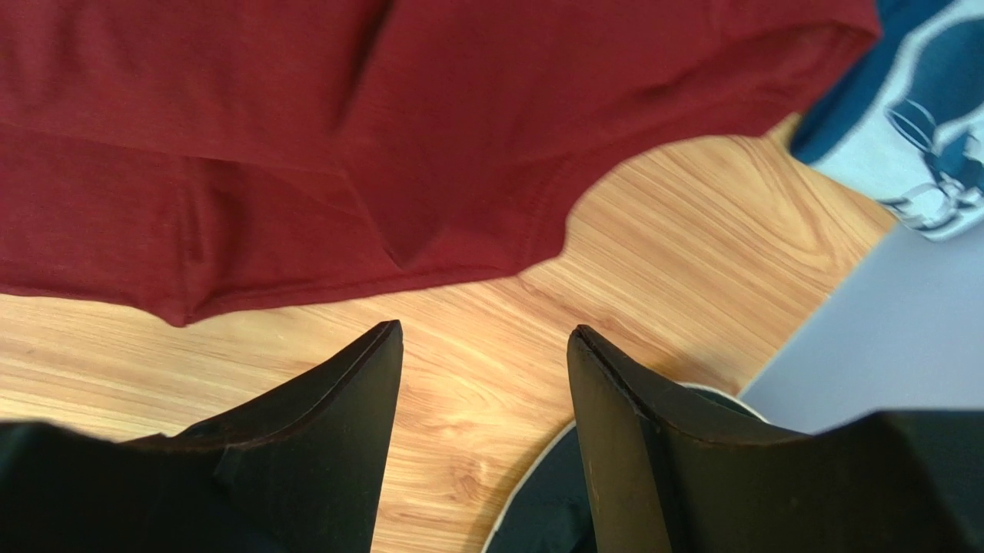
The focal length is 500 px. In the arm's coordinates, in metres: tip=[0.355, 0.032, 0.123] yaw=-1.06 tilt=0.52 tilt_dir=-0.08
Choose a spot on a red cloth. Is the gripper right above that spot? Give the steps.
Red cloth: at (285, 175)
Going straight down, the gripper lands at: (420, 220)
Gap right in the picture ≈ -0.057 m
Gap up in the picture ≈ 0.027 m
Picture right, in the arm's axes = (cos(yaw), sin(yaw)) = (cos(-1.06), sin(-1.06)) = (0.489, -0.872)
Picture up, in the arm's axes = (-sin(yaw), cos(yaw)) = (0.872, 0.489)
Move = gap right × picture right + gap up × picture up = -0.057 × (0.489, -0.872) + 0.027 × (0.872, 0.489) = (-0.004, 0.063) m
Target = tip + move = (0.355, 0.032) + (-0.004, 0.063) = (0.351, 0.095) m
Length of the move = √((-0.004)² + 0.063²) = 0.063 m
Lined up (within 0.02 m)? 0.063 ≥ 0.02, so no
